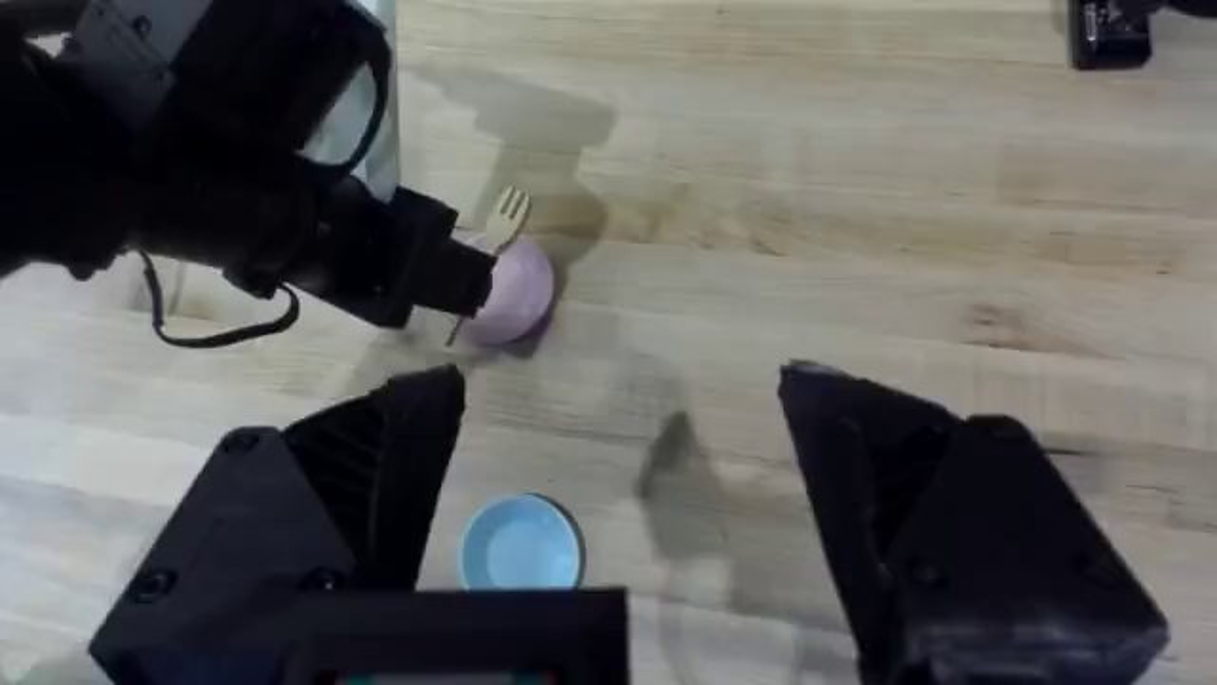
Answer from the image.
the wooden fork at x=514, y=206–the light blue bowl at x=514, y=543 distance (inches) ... 9.1
